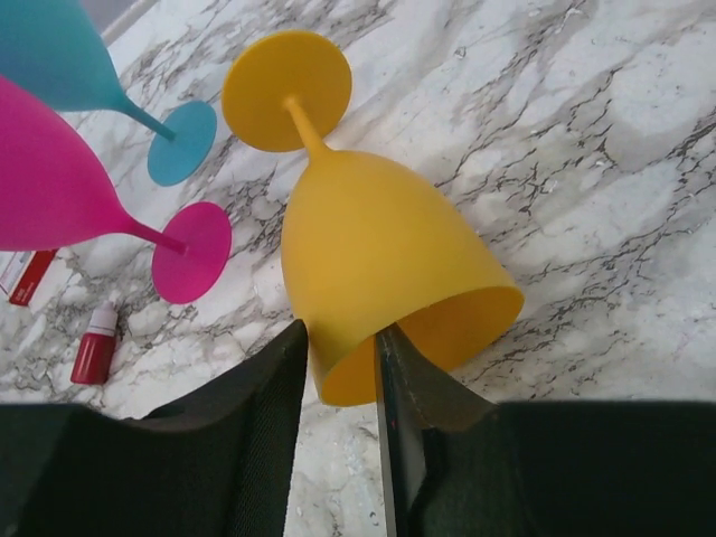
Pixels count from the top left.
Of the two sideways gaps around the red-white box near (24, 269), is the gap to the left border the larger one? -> no
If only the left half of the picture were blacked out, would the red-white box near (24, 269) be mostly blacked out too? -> yes
